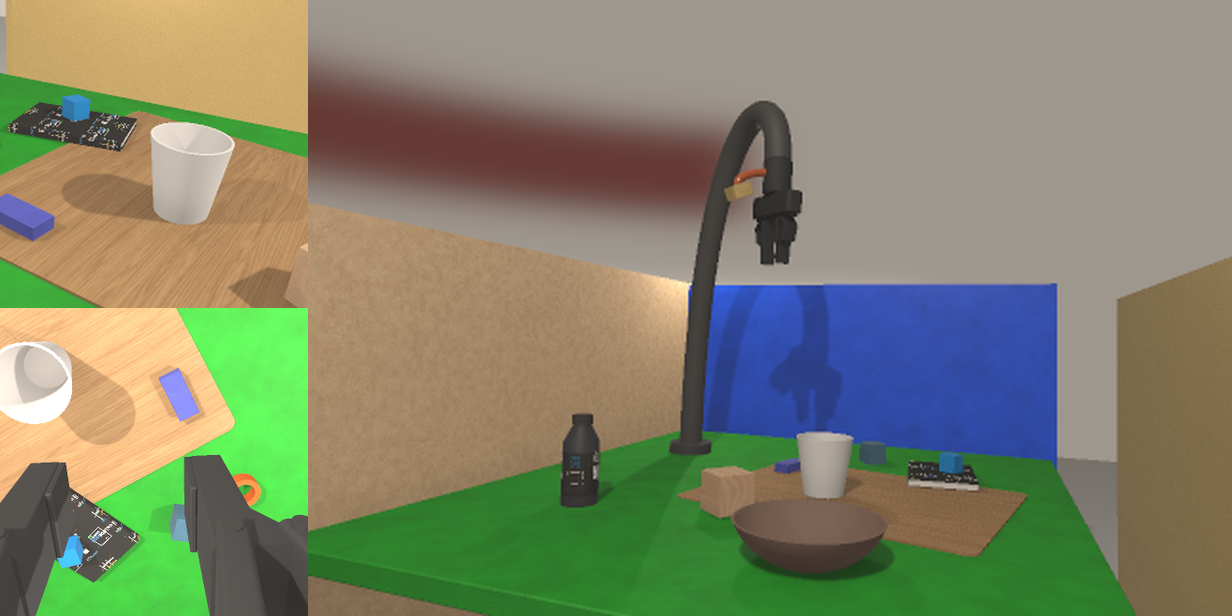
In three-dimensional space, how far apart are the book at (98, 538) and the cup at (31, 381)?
26.3 centimetres
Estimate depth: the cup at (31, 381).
47.4 centimetres
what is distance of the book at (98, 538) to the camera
58.9 centimetres
